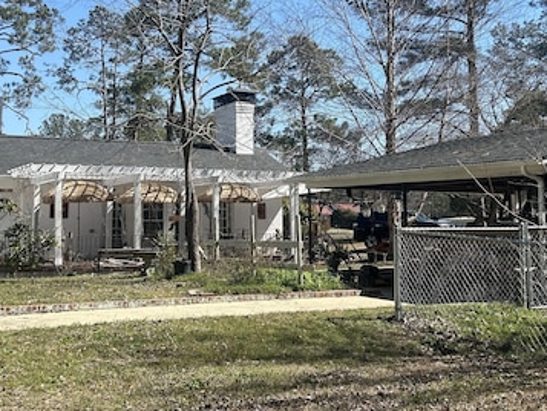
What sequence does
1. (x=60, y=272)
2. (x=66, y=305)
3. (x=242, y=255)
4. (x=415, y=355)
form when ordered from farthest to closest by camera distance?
(x=242, y=255), (x=60, y=272), (x=66, y=305), (x=415, y=355)

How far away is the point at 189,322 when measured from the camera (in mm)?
10236

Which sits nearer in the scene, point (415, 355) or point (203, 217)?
point (415, 355)

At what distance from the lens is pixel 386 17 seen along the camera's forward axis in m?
22.7

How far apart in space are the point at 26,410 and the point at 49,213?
58.2ft

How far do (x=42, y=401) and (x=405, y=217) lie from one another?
1362cm

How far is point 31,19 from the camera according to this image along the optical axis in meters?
36.7

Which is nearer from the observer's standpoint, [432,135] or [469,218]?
[432,135]

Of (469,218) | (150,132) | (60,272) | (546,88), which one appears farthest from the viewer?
(150,132)

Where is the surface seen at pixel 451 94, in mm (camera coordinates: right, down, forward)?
(6189, -3878, 25064)

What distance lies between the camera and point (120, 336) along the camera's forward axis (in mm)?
9205

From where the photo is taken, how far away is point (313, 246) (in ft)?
75.5

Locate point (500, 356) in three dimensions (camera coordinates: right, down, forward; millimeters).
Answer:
(2490, 1653, 8028)

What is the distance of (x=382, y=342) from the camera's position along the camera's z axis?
8.88m

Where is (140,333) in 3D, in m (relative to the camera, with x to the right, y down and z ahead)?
(-1.73, 1.65, 9.40)

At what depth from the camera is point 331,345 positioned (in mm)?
8739

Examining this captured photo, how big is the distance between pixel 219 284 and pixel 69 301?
10.9 feet

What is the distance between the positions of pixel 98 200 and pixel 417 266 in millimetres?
13205

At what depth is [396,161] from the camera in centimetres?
1861

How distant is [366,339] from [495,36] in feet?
68.5

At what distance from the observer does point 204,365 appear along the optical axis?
765 centimetres

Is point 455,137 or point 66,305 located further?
point 455,137

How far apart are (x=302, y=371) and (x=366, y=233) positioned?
59.5 feet
